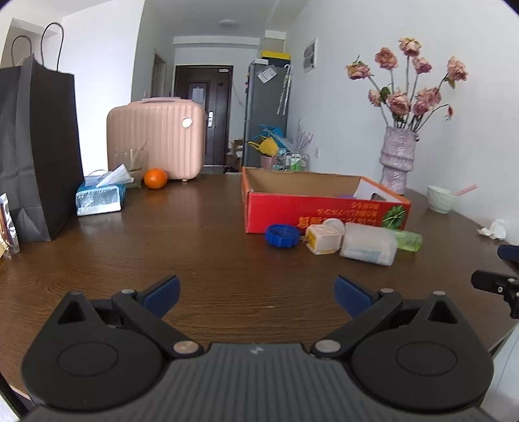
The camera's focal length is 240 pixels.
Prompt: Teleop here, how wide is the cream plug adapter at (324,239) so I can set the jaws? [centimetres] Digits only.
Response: 5.4

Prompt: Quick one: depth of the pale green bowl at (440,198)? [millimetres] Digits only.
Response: 607

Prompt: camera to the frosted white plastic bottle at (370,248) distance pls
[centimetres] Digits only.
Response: 32.4

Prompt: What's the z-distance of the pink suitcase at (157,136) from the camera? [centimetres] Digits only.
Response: 62.2

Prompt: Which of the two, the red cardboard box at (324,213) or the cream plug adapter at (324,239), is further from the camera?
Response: red cardboard box

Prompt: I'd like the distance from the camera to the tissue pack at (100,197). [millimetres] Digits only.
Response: 423

